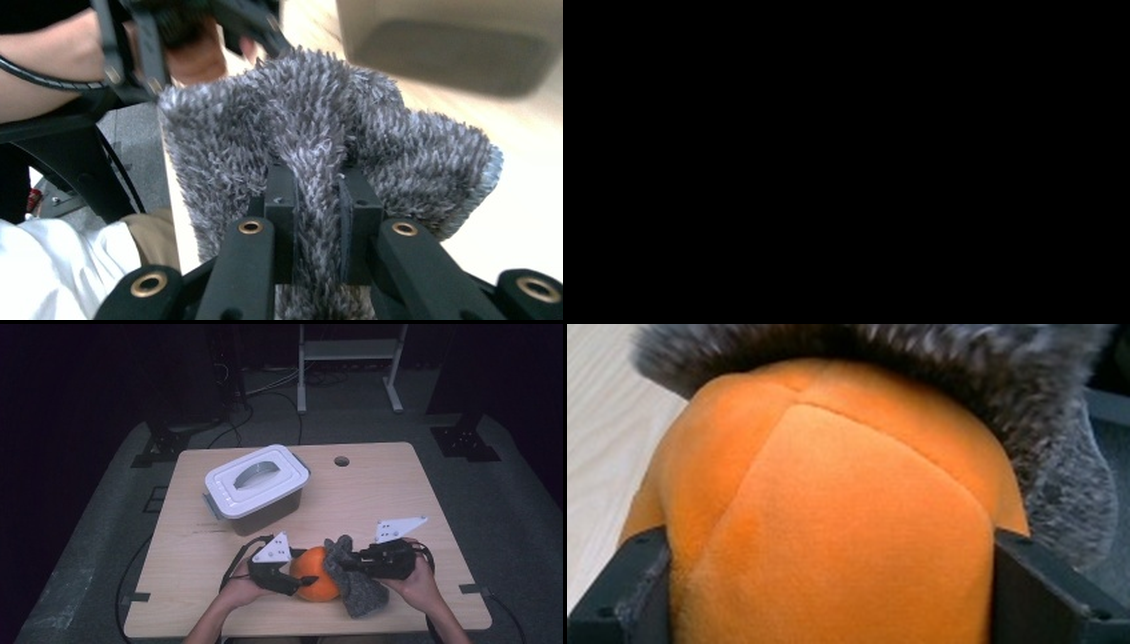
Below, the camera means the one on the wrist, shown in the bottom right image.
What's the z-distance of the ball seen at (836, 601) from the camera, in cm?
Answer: 8
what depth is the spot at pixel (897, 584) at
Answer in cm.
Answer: 8
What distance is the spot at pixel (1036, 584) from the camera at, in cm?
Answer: 8
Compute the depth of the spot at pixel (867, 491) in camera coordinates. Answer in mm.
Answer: 85
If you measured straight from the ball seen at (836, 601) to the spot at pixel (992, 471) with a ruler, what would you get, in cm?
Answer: 4
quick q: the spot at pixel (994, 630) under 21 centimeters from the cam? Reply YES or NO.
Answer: YES
